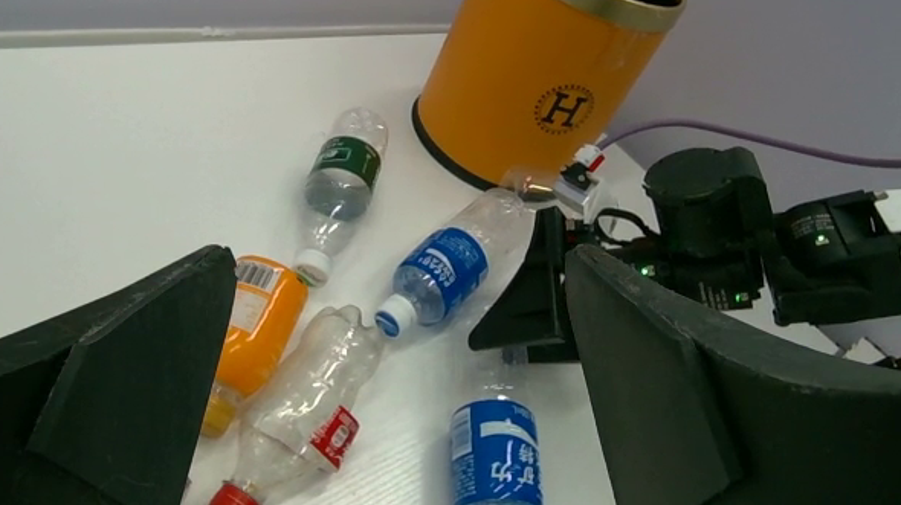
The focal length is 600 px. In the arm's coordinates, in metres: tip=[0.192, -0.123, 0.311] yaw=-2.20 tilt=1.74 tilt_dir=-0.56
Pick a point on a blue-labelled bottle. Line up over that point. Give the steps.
Blue-labelled bottle: at (454, 260)
Where the gripper would land: below the picture
Error right in the picture ≈ 0.123 m
Error up in the picture ≈ 0.246 m
Picture right, in the arm's axes = (cos(yaw), sin(yaw)) = (cos(-2.20), sin(-2.20)) = (-0.589, -0.808)
Picture up, in the arm's axes = (-sin(yaw), cos(yaw)) = (0.808, -0.589)
Move = error right × picture right + error up × picture up = 0.123 × (-0.589, -0.808) + 0.246 × (0.808, -0.589) = (0.126, -0.244) m
Target = tip + move = (0.192, -0.123) + (0.126, -0.244) = (0.318, -0.367) m
Length of the move = √(0.126² + (-0.244)²) = 0.275 m
Lined up before moving (within 0.02 m)? 0.275 ≥ 0.02, so no
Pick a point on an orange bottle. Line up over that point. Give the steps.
Orange bottle: at (271, 293)
Where the gripper would land: below the picture
Error right in the picture ≈ -0.021 m
Error up in the picture ≈ 0.164 m
Picture right, in the arm's axes = (cos(yaw), sin(yaw)) = (cos(-2.20), sin(-2.20)) = (-0.589, -0.808)
Picture up, in the arm's axes = (-sin(yaw), cos(yaw)) = (0.808, -0.589)
Move = error right × picture right + error up × picture up = -0.021 × (-0.589, -0.808) + 0.164 × (0.808, -0.589) = (0.145, -0.080) m
Target = tip + move = (0.192, -0.123) + (0.145, -0.080) = (0.337, -0.203) m
Length of the move = √(0.145² + (-0.080)²) = 0.166 m
Lined up before moving (within 0.02 m)? 0.166 ≥ 0.02, so no
